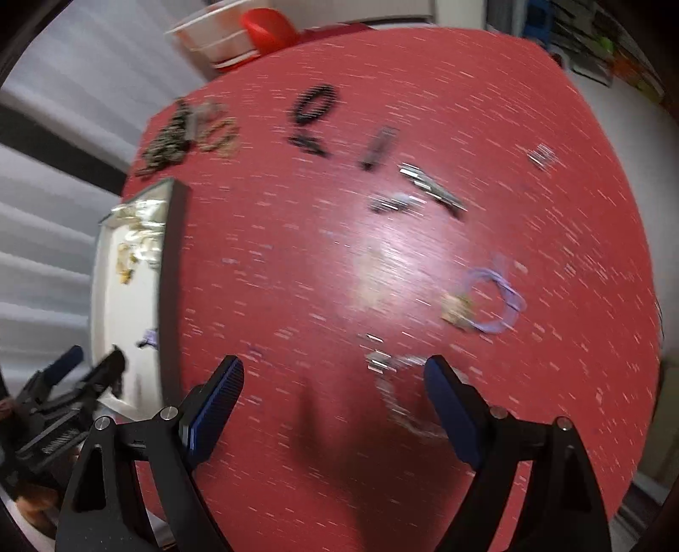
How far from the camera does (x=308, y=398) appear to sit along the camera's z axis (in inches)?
7.85

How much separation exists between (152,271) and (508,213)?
1.247 ft

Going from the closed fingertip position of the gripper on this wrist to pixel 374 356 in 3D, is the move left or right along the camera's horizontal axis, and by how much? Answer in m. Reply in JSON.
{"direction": "right", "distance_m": 0.030}

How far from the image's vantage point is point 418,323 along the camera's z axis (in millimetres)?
185

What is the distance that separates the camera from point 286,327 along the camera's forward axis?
0.212m

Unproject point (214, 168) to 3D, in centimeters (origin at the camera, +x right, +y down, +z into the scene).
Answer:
(-14.0, -14.5, 26.4)

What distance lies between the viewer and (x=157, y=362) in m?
0.205

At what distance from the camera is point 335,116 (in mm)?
231

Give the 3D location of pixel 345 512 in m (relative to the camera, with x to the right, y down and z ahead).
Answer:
(0.012, 0.202, 0.175)

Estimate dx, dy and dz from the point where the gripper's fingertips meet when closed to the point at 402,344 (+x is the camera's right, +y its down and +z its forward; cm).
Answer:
(5.1, 0.3, 5.7)

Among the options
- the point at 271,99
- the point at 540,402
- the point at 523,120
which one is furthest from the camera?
the point at 271,99

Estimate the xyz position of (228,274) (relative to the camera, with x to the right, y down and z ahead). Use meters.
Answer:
(-0.100, -0.016, 0.235)

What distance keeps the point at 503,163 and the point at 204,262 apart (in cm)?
30.7

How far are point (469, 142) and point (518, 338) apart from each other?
178 mm

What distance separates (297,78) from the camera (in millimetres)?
258

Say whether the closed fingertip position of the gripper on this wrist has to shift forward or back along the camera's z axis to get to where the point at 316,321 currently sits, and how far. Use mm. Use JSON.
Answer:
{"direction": "forward", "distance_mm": 77}

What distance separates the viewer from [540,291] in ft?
0.528

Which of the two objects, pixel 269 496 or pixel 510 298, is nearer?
pixel 510 298

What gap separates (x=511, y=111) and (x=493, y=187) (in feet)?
0.386

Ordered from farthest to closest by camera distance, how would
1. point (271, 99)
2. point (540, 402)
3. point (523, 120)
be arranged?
1. point (271, 99)
2. point (523, 120)
3. point (540, 402)

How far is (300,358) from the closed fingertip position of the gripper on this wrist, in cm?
8.3

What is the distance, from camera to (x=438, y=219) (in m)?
0.191

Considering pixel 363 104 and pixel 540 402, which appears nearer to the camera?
pixel 540 402

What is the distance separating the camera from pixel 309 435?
7.66 inches

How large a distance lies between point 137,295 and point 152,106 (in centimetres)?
67.5

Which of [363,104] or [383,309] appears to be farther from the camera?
[363,104]

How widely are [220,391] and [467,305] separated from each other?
0.160 metres
